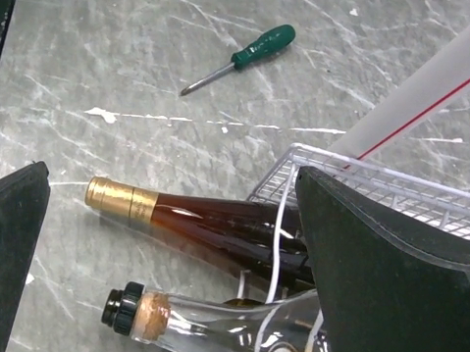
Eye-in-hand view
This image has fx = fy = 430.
In a depth map where nearer surfaces are rendered brighter, which of the green-handled screwdriver @ (278, 37) or the wine bottle @ (211, 331) would appear brighter? The wine bottle
To separate the green-handled screwdriver @ (278, 37) from the gripper, is it good advice to move the green-handled screwdriver @ (278, 37) toward the camera image's right? Yes
In a depth visualization where nearer surfaces are drawn brighter, which would appear brighter, the wine bottle @ (211, 331) or the brown bottle @ (226, 227)? The wine bottle
